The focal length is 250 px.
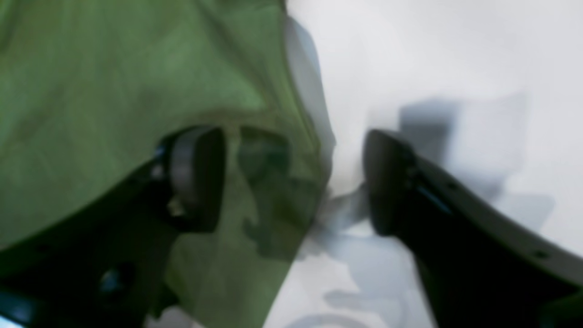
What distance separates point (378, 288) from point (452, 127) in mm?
87

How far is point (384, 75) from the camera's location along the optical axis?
96 millimetres

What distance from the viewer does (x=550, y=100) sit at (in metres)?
0.082

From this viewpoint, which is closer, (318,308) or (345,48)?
(345,48)

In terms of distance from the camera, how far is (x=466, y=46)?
8.5 centimetres

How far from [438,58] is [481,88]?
0.060 feet

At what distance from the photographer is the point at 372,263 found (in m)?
0.126

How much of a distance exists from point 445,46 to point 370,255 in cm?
9.5

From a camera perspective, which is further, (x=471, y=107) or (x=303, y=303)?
(x=303, y=303)

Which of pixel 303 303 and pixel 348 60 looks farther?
pixel 303 303

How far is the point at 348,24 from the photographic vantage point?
0.094 metres

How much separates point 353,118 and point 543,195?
76 mm

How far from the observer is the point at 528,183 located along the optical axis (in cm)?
9.2

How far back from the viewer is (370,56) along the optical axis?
0.096 m

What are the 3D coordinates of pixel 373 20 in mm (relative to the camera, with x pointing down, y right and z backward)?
(-53, 29, -91)

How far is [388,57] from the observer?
9.4 cm

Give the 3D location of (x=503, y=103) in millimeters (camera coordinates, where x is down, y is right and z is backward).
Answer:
(-21, 73, -86)

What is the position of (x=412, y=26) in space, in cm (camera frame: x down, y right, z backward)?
(-4.9, 4.2, -8.8)

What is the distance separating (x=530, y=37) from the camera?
0.078 m

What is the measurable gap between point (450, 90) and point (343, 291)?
0.111 metres
